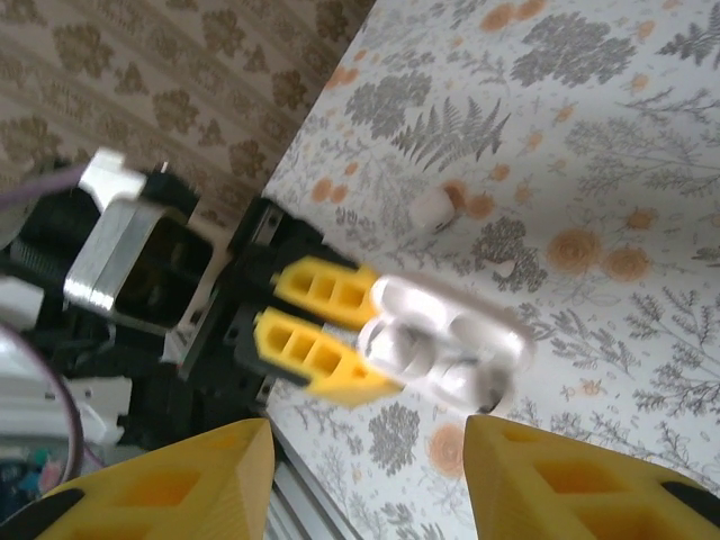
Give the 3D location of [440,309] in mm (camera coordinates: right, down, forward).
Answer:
(26, 14, 150)

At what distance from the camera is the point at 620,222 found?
347 mm

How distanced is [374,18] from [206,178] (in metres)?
0.379

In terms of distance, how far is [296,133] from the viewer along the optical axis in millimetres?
803

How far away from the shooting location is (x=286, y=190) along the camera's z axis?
2.232ft

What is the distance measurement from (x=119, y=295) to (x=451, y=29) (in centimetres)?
56.7

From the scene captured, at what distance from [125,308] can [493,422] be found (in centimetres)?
12.7

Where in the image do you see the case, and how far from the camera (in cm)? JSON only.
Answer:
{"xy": [450, 338], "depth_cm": 15.5}

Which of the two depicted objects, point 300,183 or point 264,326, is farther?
point 300,183

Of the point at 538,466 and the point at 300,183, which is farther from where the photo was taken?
the point at 300,183

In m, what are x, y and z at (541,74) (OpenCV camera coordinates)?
(0.184, -0.201, 0.449)

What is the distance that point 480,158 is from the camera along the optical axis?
46.1cm

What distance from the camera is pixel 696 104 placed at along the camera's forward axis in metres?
0.342

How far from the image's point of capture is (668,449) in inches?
10.90

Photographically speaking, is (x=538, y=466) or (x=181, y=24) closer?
(x=538, y=466)

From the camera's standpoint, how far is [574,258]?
1.180ft

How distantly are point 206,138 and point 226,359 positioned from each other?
0.603 meters

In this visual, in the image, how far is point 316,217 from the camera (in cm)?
60.5
